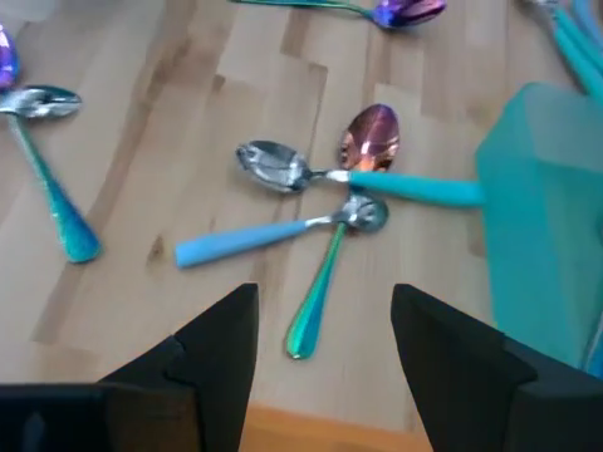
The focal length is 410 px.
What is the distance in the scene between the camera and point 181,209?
26.9 cm

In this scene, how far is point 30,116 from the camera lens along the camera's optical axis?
264mm

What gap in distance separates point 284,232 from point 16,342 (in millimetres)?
165

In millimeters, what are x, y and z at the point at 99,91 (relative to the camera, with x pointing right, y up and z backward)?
(-147, 98, -291)

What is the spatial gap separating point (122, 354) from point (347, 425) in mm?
136

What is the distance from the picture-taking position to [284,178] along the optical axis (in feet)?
0.918

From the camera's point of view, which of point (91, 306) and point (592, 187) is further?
point (592, 187)

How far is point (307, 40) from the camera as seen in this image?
0.360 m

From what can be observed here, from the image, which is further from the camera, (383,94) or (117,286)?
(383,94)

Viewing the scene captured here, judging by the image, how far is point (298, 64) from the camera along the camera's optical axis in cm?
34.6

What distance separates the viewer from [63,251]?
239mm

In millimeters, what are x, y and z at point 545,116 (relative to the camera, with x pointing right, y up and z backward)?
(191, 86, -322)

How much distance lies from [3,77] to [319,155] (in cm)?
22.4

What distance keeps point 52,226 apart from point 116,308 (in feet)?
0.217

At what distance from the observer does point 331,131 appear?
0.325 meters

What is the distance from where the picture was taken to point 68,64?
29.4 cm

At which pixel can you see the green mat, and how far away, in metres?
[538, 188], 0.261 metres

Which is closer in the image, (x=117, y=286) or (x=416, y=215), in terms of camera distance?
(x=117, y=286)
